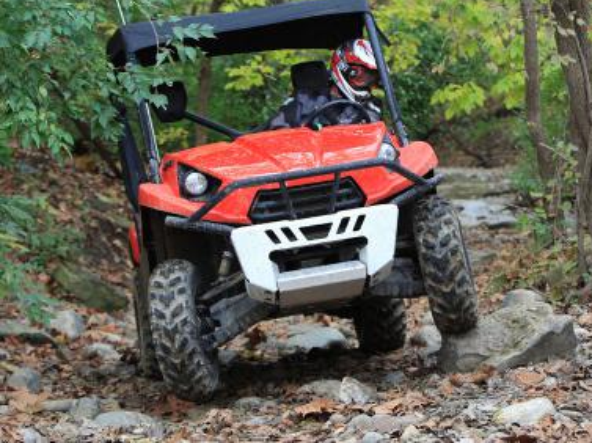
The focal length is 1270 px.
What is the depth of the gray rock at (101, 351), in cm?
978.9
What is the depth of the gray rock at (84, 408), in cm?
710.9
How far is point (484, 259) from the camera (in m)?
12.996
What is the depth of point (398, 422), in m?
5.582
